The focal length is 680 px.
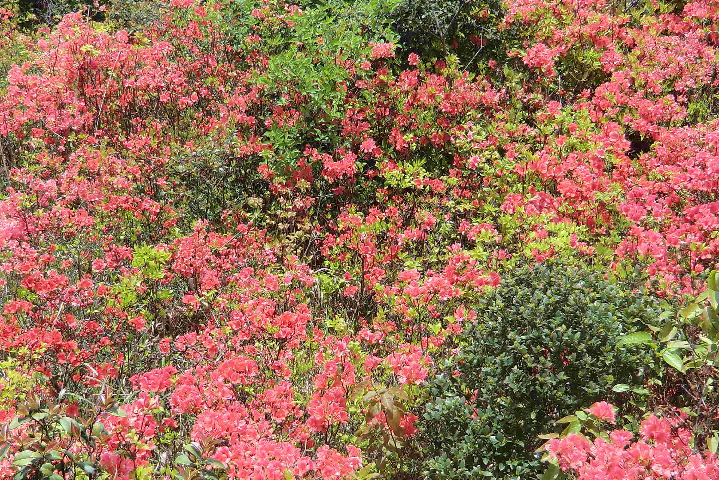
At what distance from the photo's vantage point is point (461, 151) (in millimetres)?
6496

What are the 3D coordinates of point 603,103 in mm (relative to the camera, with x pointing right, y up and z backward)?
(2324, 1284, -6612)

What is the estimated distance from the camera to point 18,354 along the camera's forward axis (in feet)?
14.5

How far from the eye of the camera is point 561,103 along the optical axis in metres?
7.23

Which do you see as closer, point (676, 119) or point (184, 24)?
point (676, 119)

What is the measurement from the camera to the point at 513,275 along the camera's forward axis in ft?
13.1

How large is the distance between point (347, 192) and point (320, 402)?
3122 millimetres

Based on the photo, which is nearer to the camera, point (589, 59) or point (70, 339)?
point (70, 339)

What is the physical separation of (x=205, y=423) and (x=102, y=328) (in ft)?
6.65

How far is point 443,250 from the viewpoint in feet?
18.0

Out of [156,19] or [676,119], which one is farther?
[156,19]

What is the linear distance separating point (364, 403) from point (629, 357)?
1418mm

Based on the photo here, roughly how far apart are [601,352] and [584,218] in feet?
6.46

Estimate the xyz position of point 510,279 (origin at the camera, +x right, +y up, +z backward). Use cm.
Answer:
(86, -23, -386)

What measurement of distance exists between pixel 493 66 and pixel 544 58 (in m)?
0.63

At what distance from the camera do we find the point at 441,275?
470 cm

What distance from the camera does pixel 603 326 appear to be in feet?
11.5

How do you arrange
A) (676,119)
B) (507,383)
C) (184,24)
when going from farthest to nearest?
(184,24) → (676,119) → (507,383)

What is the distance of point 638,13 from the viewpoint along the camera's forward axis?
7.89 meters

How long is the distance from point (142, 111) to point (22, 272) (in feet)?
11.1

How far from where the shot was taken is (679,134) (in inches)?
227

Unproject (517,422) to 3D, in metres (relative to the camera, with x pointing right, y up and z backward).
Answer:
(0.83, -0.96, -3.48)

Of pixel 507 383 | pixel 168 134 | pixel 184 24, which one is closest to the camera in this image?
pixel 507 383
